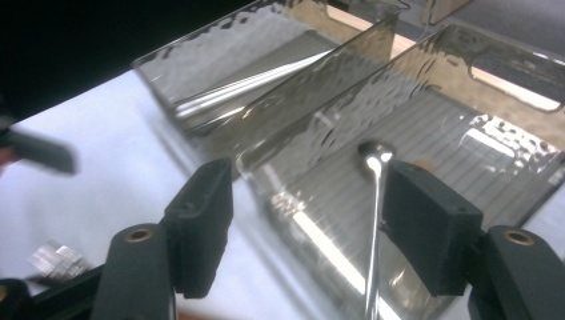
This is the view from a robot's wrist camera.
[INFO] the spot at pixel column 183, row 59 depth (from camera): 0.345 m
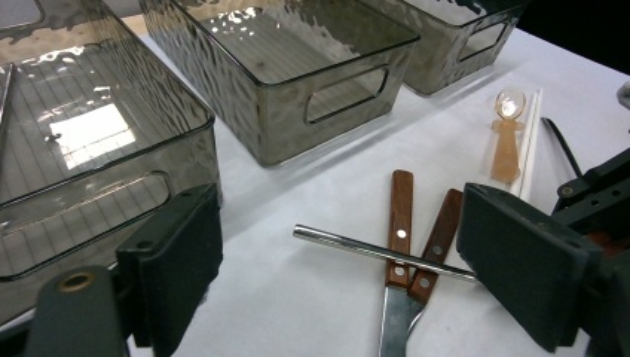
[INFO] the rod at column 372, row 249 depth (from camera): 0.198 m
